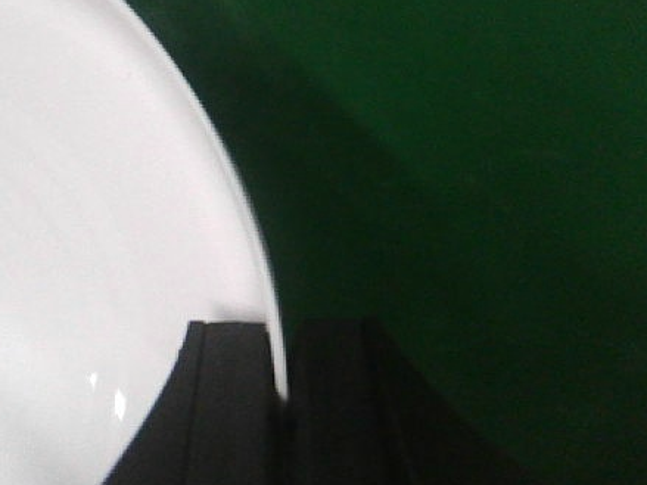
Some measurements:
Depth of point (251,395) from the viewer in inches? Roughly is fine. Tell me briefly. Estimated at 4 inches.
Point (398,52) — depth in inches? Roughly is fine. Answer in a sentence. Point (398,52) sits about 9 inches away.
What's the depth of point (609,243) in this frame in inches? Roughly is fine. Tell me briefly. Close to 9 inches.
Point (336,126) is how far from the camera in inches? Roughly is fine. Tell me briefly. 9 inches or so.
